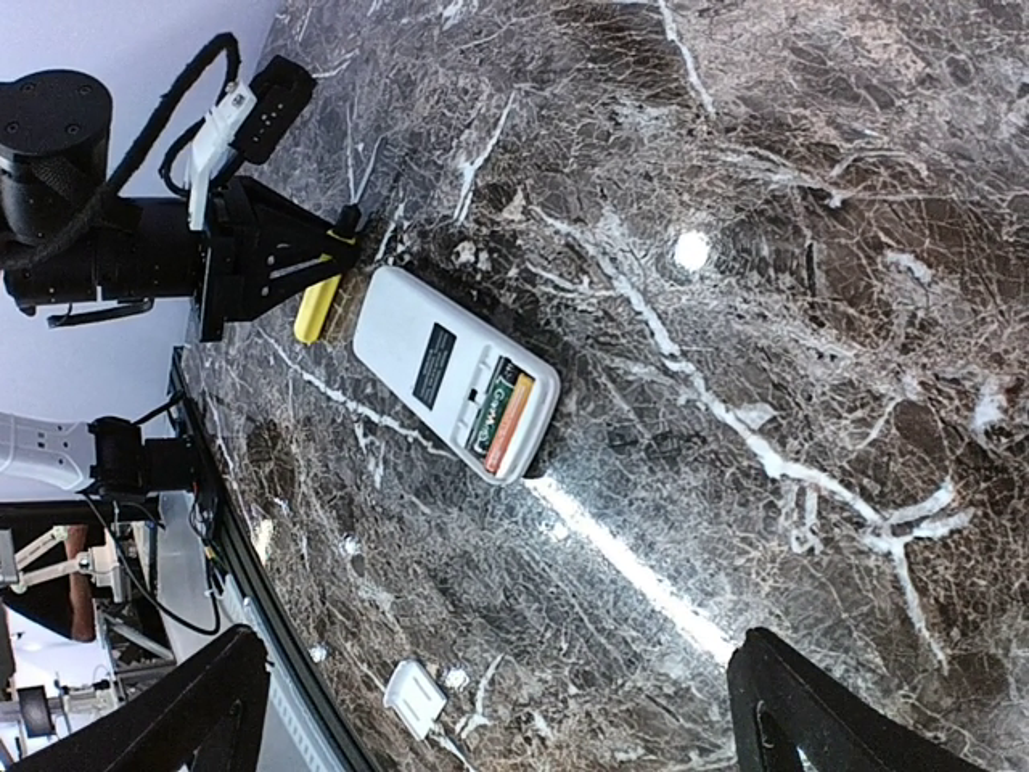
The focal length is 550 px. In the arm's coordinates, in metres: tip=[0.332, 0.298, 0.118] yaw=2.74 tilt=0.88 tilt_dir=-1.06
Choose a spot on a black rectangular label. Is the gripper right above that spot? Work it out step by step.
Black rectangular label: at (441, 341)
Going straight down, the gripper lands at: (718, 552)
Offset right in the image ~ -0.118 m
Offset up in the image ~ 0.079 m
Image right, in the arm's axes = (cos(yaw), sin(yaw)) = (cos(2.74), sin(2.74)) = (-0.920, 0.391)
Image up, in the arm's axes = (-sin(yaw), cos(yaw)) = (-0.391, -0.920)
Move = offset right * image right + offset up * image up = -0.118 * (-0.920, 0.391) + 0.079 * (-0.391, -0.920) = (0.078, -0.119) m
New position = tip + move = (0.332, 0.298) + (0.078, -0.119) = (0.410, 0.179) m
Distance to move = sqrt(0.078**2 + (-0.119)**2) = 0.142 m
Lined up (within 0.02 m)? 0.142 >= 0.02, so no
